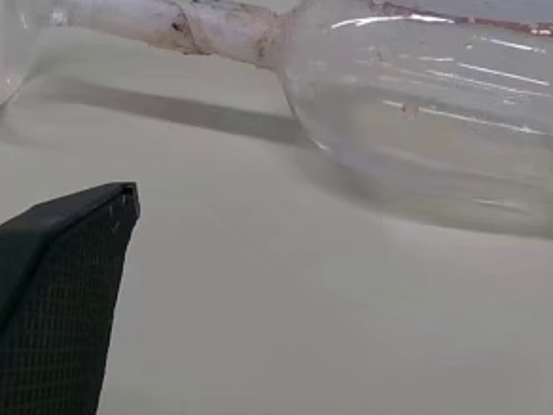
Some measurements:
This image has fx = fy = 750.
the spot at (116, 247) z-depth - 9.6 centimeters.
further back: the spot at (264, 135) or the spot at (99, 258) - The spot at (264, 135).
the spot at (459, 184) observed depth - 23.0 centimeters.
range the spot at (241, 25) to the spot at (356, 146) - 5.0 centimeters.
